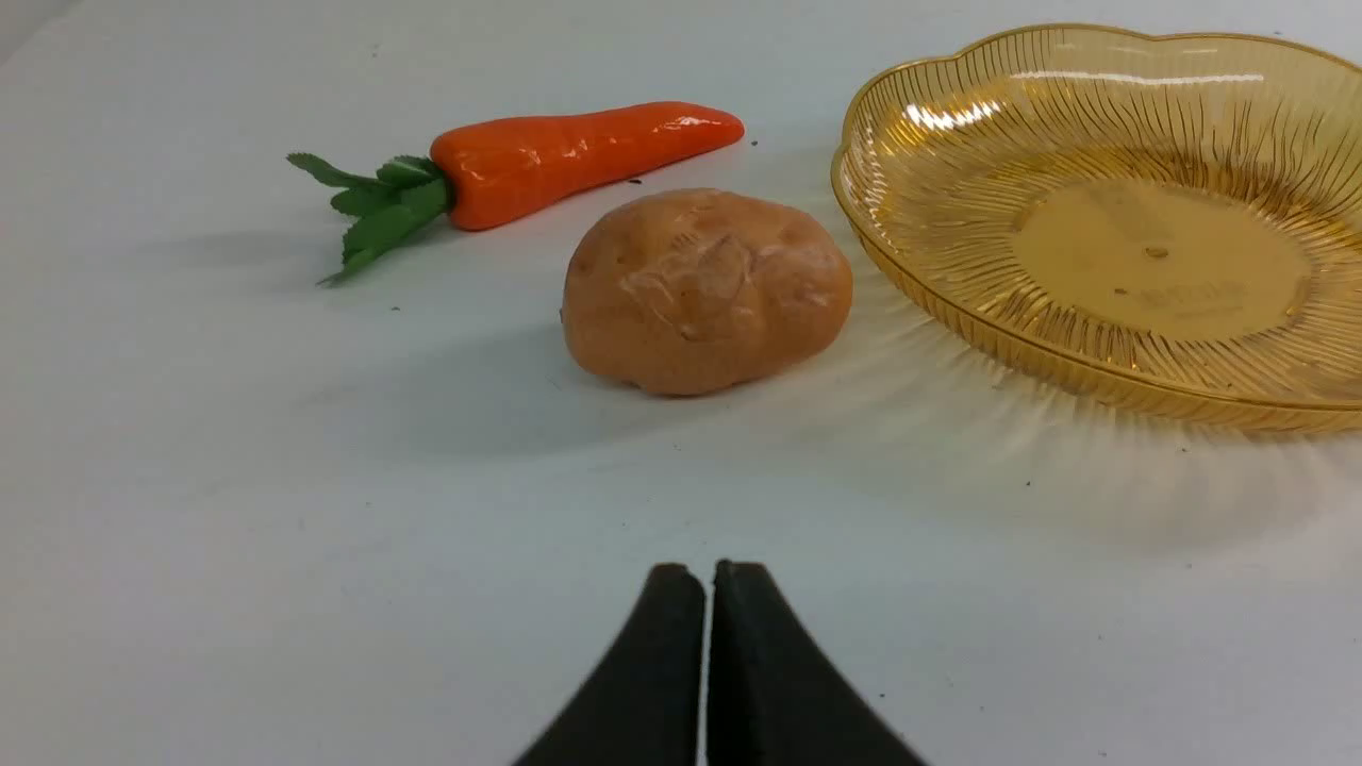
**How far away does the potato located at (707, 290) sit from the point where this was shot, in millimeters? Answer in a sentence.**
The potato located at (707, 290) appears at a camera distance of 283 millimeters.

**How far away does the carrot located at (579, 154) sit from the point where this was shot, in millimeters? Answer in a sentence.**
The carrot located at (579, 154) appears at a camera distance of 405 millimeters.

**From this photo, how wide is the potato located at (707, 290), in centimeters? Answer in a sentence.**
The real width of the potato located at (707, 290) is roughly 9.1 centimeters.

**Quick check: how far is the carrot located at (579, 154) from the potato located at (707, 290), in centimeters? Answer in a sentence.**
The distance separating the carrot located at (579, 154) and the potato located at (707, 290) is roughly 15.0 centimeters.

